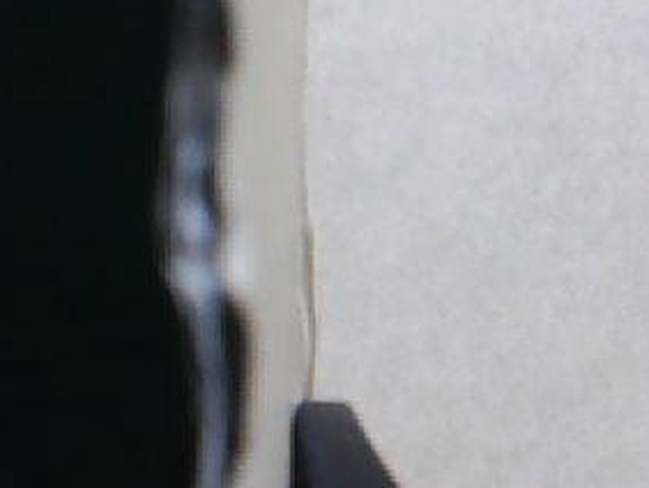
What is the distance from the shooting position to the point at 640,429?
0.20 metres

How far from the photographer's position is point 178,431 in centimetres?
14.2

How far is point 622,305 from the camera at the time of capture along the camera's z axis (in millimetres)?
186

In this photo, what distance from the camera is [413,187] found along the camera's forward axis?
6.04 inches

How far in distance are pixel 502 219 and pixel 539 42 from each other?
0.084ft

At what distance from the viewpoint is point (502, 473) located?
0.596 feet

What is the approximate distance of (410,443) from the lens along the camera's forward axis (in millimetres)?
168

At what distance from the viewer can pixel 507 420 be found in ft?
0.59

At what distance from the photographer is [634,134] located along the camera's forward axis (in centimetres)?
17.5

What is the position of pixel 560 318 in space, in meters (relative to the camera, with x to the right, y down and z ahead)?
(0.036, 0.011, 0.178)

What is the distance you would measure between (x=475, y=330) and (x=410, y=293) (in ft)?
0.05

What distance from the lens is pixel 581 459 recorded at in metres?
0.19

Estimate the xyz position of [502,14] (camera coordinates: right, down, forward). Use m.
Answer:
(0.024, -0.031, 0.153)

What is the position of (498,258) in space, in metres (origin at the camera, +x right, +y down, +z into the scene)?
(0.025, 0.002, 0.167)
